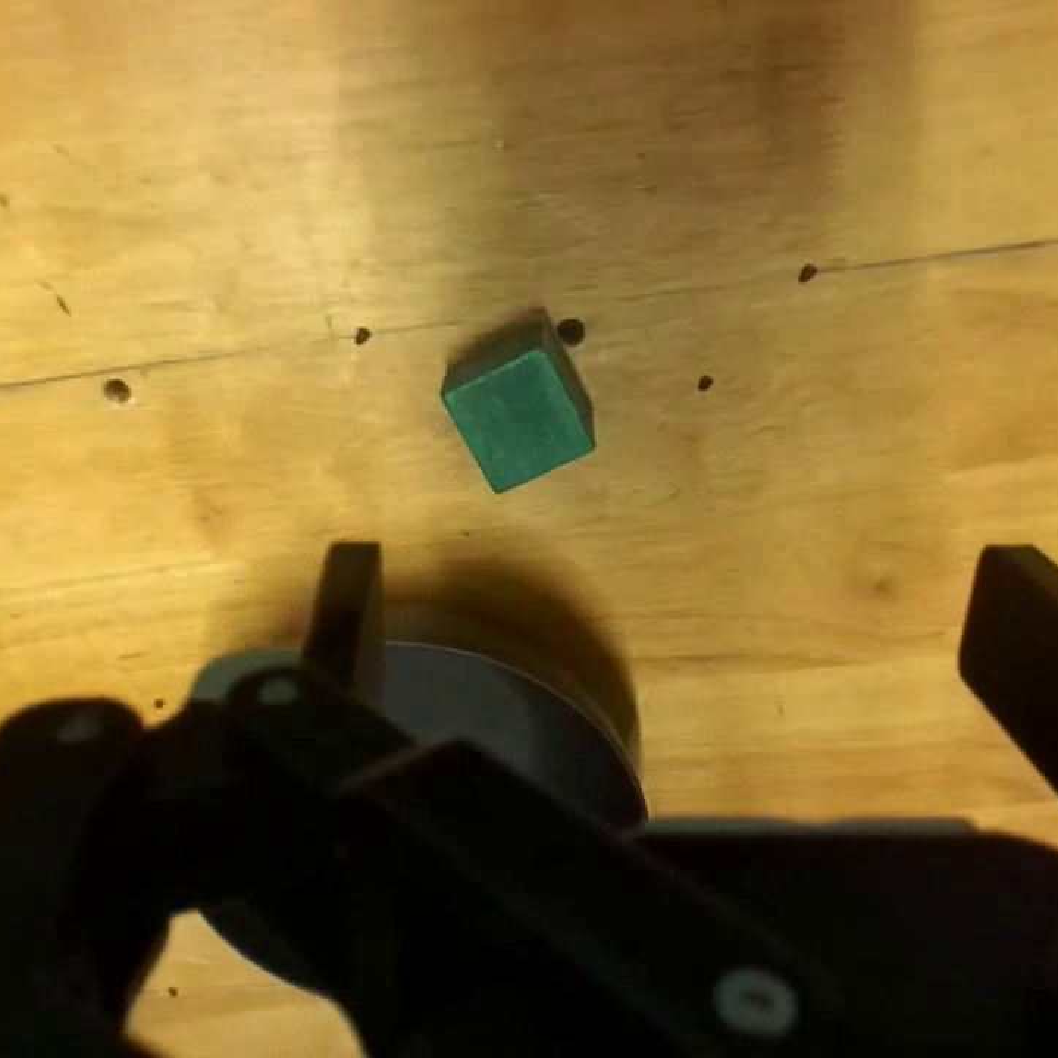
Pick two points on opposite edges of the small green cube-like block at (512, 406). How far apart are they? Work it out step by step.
Physical span ≈ 4.0 cm
Opposite edges: (460, 432), (577, 376)
Span in pixels = √((577 - 460)² + (432 - 376)²) = 130 px
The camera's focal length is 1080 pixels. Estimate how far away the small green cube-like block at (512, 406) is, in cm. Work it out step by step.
Depth = focal length · physical span / span in pixels = 1080 · 4.0 / 130 = 33.2 cm
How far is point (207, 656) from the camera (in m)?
0.416
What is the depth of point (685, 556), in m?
0.383
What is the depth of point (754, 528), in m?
0.377
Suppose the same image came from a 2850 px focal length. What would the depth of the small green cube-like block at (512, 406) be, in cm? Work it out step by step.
Depth = focal length · physical span / span in pixels = 2850 · 4.0 / 130 = 87.7 cm
